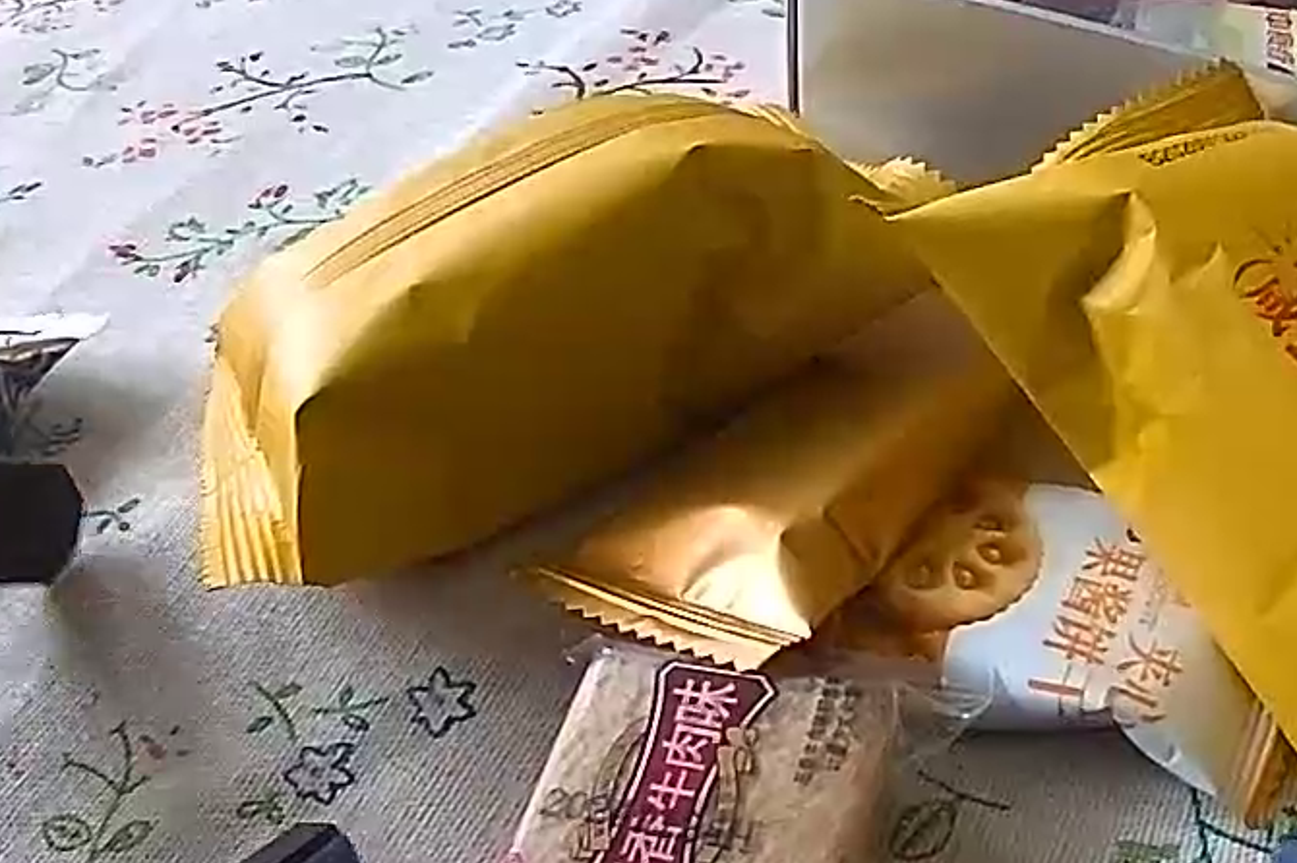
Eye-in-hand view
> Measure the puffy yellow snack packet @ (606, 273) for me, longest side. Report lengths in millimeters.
About 100 mm, I think.
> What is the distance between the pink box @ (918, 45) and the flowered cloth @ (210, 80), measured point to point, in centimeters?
Best guess: 18.6 cm.
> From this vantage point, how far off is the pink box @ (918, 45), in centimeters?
I'd say 22.8 cm.
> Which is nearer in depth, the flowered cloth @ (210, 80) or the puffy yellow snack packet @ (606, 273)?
That's the puffy yellow snack packet.
